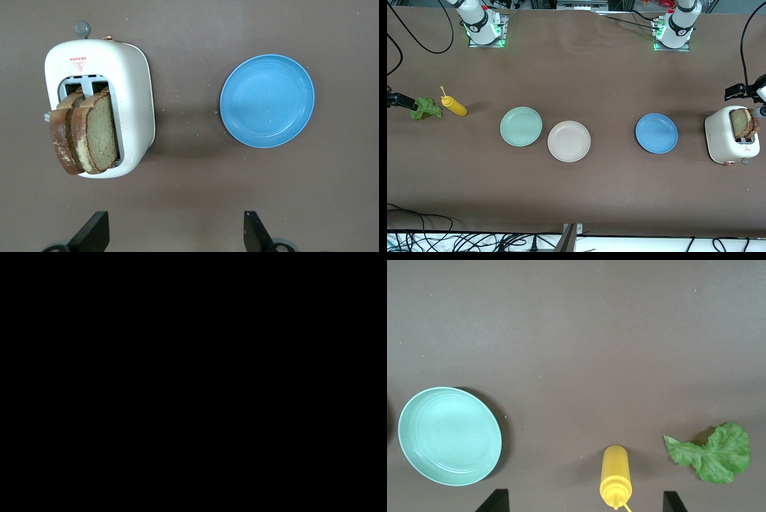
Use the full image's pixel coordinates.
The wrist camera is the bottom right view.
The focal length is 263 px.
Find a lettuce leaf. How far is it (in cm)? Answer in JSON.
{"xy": [716, 453], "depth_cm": 49.6}
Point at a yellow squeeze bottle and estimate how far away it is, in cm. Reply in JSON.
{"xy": [616, 475], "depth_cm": 38.7}
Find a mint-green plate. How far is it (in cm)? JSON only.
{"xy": [449, 435], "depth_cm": 51.6}
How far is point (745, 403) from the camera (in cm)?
48.9
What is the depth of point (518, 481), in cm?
53.8
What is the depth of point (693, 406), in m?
0.49
